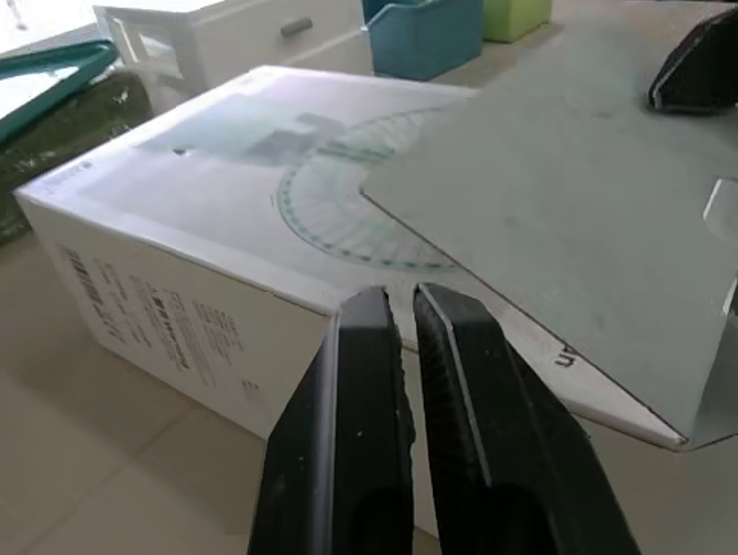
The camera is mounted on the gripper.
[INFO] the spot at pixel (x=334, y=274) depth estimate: 16.4 cm
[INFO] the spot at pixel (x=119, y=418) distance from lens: 24.4 cm
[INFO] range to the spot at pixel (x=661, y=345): 11.7 cm
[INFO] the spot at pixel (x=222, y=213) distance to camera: 20.0 cm
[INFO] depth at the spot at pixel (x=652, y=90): 18.0 cm
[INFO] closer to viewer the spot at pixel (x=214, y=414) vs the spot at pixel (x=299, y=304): The spot at pixel (x=299, y=304)
